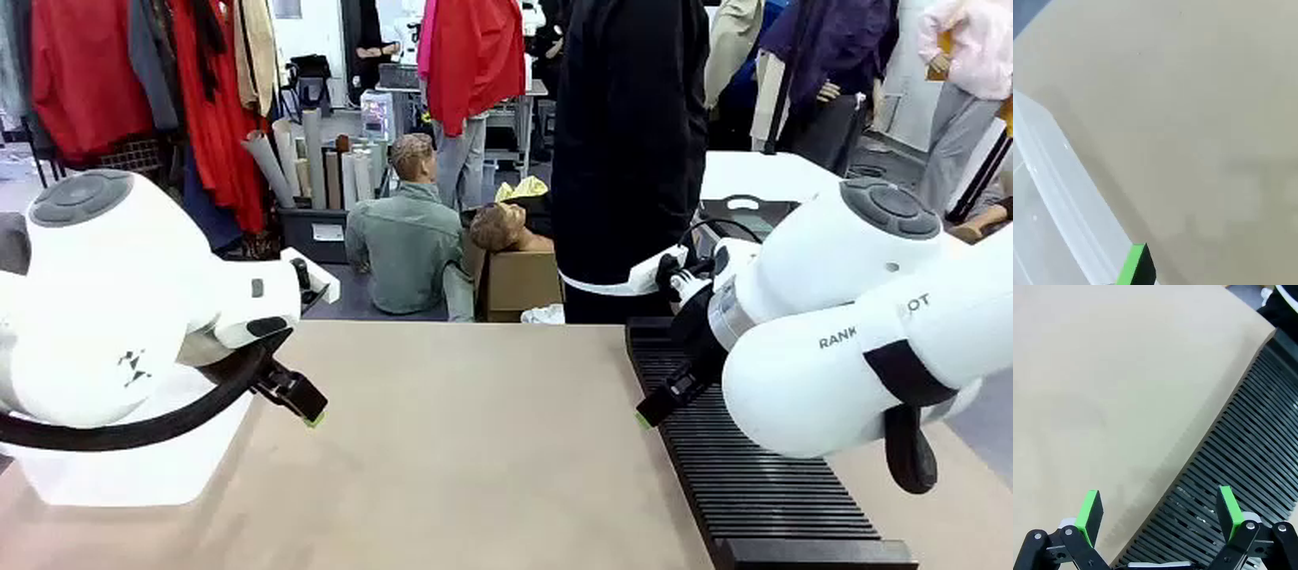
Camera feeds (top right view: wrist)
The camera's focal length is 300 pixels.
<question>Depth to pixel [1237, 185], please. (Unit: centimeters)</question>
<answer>About 23.0 cm.</answer>
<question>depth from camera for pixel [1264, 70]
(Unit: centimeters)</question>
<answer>About 23.6 cm.</answer>
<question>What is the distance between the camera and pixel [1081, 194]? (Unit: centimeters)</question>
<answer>About 22.7 cm.</answer>
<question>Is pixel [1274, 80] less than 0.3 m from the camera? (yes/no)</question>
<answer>Yes.</answer>
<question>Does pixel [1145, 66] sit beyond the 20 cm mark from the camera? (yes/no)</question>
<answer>Yes.</answer>
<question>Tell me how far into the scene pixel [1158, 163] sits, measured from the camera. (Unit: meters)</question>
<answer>About 0.256 m.</answer>
